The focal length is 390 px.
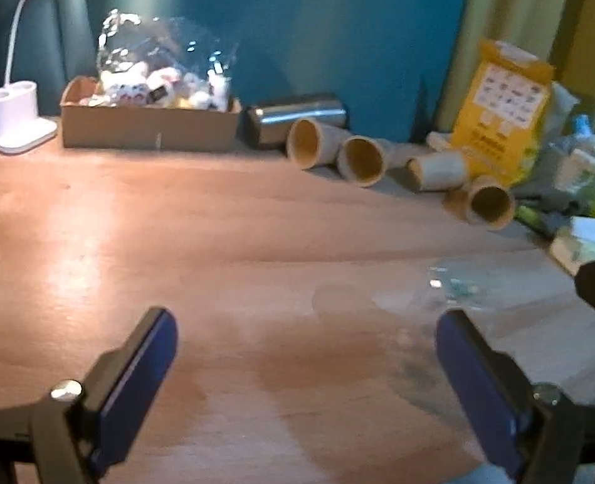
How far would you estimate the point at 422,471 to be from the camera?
0.738 feet

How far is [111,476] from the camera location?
0.588ft

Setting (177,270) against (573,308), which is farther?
(573,308)

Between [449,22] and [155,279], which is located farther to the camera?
[449,22]

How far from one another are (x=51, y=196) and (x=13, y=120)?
0.585 feet

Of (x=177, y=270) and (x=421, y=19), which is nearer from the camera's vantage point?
(x=177, y=270)

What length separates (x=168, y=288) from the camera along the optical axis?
1.034 feet

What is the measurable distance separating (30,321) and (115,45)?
0.389 metres

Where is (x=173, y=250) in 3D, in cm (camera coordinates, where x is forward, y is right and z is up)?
(35.5, -11.8, -0.9)

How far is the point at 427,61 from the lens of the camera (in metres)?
0.658

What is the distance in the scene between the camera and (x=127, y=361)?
0.087 m

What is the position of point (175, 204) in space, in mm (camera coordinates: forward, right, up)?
(413, -137, 40)

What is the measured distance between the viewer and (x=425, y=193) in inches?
22.72

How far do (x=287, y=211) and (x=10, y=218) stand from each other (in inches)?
12.62

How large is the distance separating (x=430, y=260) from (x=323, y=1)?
0.438 m

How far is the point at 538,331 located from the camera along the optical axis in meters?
0.362

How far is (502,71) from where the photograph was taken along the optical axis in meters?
0.548

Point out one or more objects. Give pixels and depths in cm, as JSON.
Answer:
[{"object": "cup", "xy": [452, 294], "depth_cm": 23.7}]
